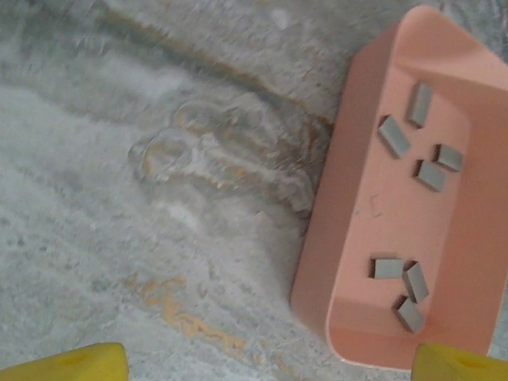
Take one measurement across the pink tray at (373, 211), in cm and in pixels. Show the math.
Physical size ≈ 18.2 cm
Edges: (378, 366), (465, 32)
Size in the image = √((465 - 378)² + (366 - 32)²) = 345 px
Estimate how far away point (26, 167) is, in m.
0.147
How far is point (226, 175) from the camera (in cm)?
18.6
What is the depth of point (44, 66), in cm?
14.7
